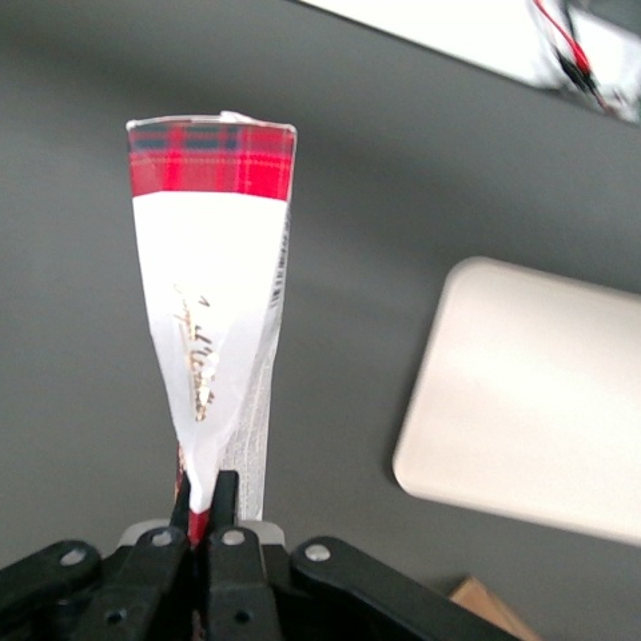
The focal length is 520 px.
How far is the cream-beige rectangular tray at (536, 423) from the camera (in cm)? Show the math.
Real span ≈ 27.3 cm
Edge pixels: (527, 519), (580, 282)
Span in pixels = √((580 - 527)² + (519 - 282)²) = 243 px
Distance from the camera = focal length × real span / span in pixels = 520 × 27.3 / 243 = 58.4 cm
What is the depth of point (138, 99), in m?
0.505
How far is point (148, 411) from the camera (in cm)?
56.0
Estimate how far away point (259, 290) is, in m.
0.127
